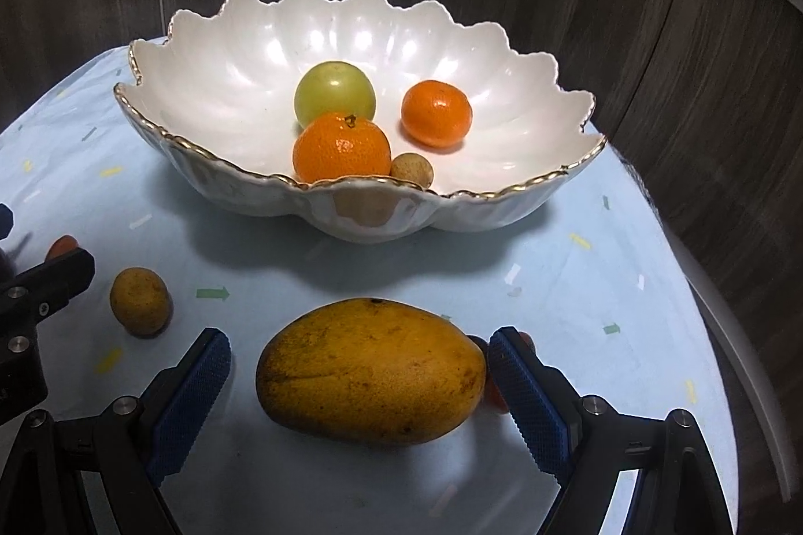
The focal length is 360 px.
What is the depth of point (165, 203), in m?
0.174
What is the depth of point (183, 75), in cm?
19.7
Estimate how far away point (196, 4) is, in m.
0.378
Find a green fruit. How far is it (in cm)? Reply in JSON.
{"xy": [335, 85], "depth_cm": 18.3}
